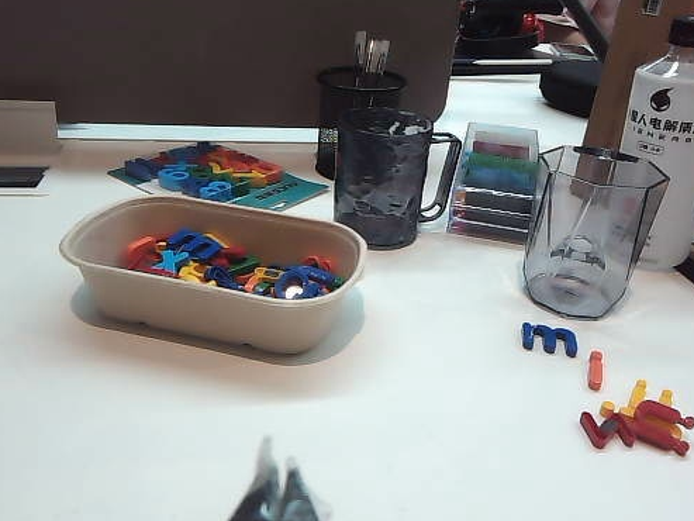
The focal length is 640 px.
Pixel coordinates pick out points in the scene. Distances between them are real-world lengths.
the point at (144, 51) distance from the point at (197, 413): 0.446 meters
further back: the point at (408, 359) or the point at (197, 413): the point at (408, 359)
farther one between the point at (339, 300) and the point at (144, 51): the point at (144, 51)
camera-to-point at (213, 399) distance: 0.351 meters
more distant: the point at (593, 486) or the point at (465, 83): the point at (465, 83)
